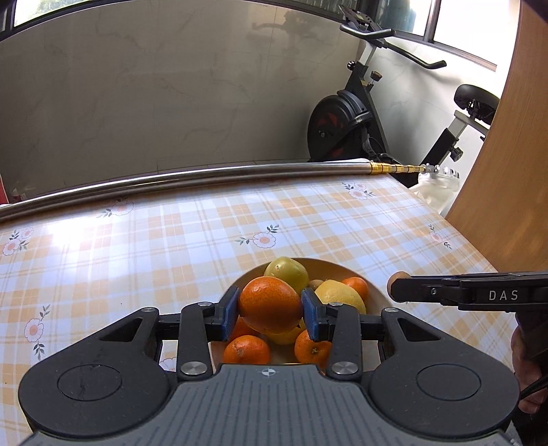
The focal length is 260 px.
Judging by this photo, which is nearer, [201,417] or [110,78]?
[201,417]

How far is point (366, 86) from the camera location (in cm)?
100.1

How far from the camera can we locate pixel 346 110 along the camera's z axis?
1132mm

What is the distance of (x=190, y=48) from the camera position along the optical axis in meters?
0.98

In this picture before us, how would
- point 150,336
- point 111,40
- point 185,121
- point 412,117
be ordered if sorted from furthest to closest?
point 185,121 > point 412,117 > point 111,40 > point 150,336

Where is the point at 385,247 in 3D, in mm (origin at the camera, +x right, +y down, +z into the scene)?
(180, 25, 367)

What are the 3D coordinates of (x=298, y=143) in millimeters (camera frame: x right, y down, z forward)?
(197, -581, 1614)

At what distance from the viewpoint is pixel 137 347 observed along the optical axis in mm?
65

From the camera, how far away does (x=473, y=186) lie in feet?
1.39

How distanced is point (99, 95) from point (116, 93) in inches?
3.69

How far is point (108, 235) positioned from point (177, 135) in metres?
1.13

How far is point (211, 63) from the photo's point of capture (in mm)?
1073

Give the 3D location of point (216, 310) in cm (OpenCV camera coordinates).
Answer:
(-2.3, 3.5, 10.8)

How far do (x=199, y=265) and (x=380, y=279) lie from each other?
9.18 inches

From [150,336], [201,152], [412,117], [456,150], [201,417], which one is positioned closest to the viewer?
[201,417]

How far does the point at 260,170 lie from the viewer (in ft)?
1.48

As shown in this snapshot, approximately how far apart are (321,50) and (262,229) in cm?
139.9

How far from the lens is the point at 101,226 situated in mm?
316

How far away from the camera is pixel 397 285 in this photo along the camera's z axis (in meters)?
0.18

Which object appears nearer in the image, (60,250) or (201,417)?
(201,417)

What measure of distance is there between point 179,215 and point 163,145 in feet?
3.66

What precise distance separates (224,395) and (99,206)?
0.41 meters

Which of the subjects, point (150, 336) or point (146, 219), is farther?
point (146, 219)
